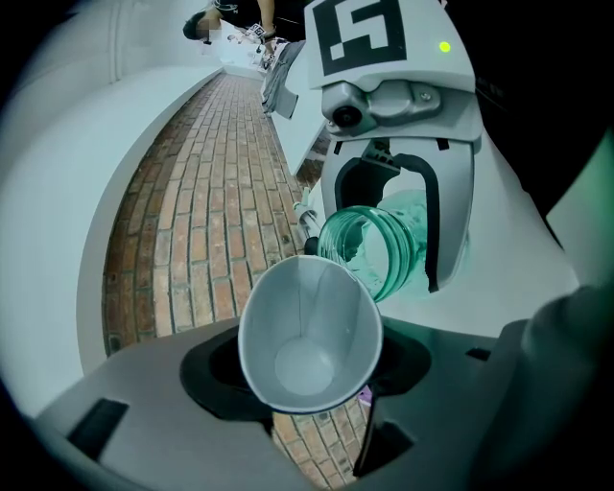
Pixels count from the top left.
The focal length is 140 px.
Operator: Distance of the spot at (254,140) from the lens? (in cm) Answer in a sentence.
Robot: It's roughly 73.1 cm from the lens.
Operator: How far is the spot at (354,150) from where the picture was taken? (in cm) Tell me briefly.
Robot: Roughly 9.2 cm from the viewpoint.
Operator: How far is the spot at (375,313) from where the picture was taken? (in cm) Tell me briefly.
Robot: 7.5 cm from the camera.
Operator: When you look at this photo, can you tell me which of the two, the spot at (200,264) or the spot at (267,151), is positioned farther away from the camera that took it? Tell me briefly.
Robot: The spot at (267,151), I'd say.
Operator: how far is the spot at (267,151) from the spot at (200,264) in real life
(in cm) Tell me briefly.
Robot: Just about 69.5 cm.
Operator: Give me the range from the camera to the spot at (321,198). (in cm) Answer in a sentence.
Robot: The depth is 45.2 cm.
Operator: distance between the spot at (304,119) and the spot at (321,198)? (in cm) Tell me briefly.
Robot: About 40.3 cm.
